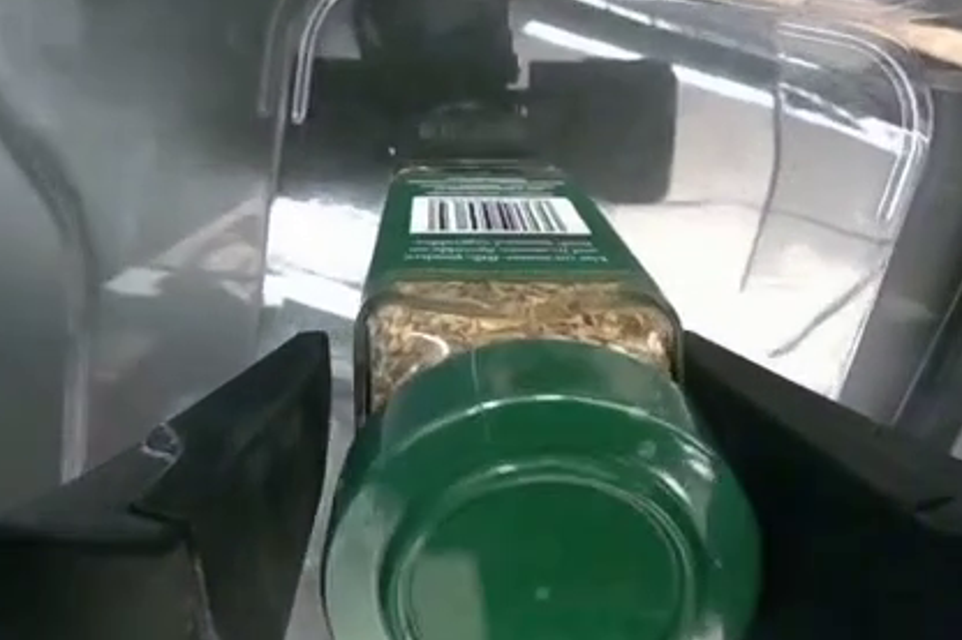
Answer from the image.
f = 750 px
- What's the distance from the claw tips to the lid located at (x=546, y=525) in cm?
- 3.7 centimetres
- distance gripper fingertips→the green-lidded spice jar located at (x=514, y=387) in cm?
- 3.3 centimetres
